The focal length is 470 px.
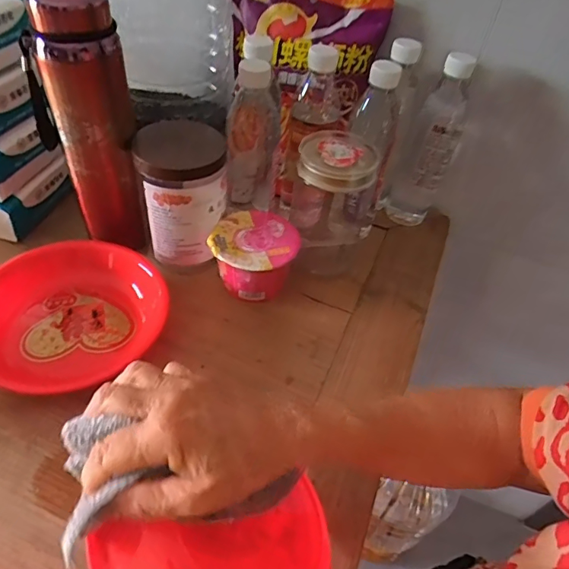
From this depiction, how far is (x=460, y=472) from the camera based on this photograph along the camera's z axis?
0.325m

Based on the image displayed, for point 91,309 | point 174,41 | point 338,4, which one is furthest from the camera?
point 174,41

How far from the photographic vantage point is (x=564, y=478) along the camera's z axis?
10.96 inches

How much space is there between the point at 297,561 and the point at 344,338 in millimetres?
252

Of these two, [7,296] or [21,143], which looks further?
[21,143]

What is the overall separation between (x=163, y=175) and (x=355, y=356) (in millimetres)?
275

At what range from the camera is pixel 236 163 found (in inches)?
22.33

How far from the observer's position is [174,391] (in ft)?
0.927

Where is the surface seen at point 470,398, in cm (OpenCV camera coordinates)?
(13.3, 8.2, 33.4)

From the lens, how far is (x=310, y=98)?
0.579 m

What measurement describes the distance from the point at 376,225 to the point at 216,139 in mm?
259

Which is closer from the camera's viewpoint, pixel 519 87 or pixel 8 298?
pixel 8 298

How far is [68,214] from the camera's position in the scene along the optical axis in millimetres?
628

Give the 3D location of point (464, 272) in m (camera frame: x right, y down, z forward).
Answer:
(0.306, -0.020, 0.800)

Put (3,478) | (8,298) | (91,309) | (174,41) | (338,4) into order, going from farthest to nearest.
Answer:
1. (174,41)
2. (338,4)
3. (91,309)
4. (8,298)
5. (3,478)

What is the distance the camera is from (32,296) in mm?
472

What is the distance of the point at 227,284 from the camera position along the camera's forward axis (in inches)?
21.33

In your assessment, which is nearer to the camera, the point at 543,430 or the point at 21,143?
the point at 543,430

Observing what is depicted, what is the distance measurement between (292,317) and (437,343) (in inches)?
19.66

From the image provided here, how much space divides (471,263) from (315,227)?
0.308 metres

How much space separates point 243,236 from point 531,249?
1.476 ft

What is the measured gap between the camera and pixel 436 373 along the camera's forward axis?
98.0 cm

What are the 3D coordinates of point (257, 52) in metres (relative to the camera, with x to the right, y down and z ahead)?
(-0.029, -0.248, 0.507)
